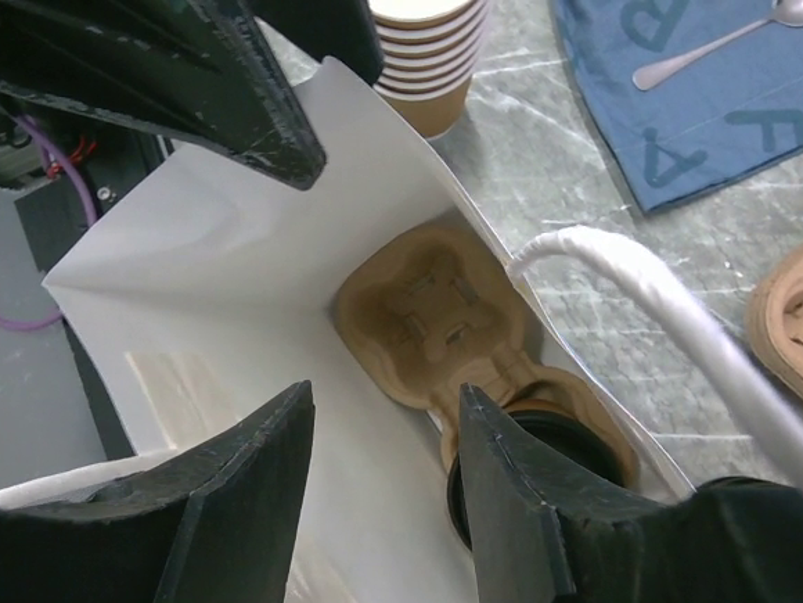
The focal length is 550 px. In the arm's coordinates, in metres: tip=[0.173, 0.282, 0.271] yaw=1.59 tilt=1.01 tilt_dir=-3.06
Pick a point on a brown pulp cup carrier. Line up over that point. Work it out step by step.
Brown pulp cup carrier: pixel (794, 301)
Going straight down, the gripper lands at: (431, 402)
Offset right in the image: about 0.236 m
Offset up in the image: about 0.063 m
Image right, in the arm's axes = (cos(yaw), sin(yaw)) = (cos(1.59), sin(1.59)) = (-0.019, 1.000)
Image up, in the arm's axes = (-sin(yaw), cos(yaw)) = (-1.000, -0.019)
Move = offset right * image right + offset up * image up = 0.236 * (-0.019, 1.000) + 0.063 * (-1.000, -0.019) = (-0.067, 0.235) m
Target = tip + move = (0.173, 0.282) + (-0.067, 0.235) = (0.106, 0.517) m
Length of the move = sqrt((-0.067)^2 + 0.235^2) = 0.244 m
Lined up before the move (within 0.02 m)? 0.244 >= 0.02, so no
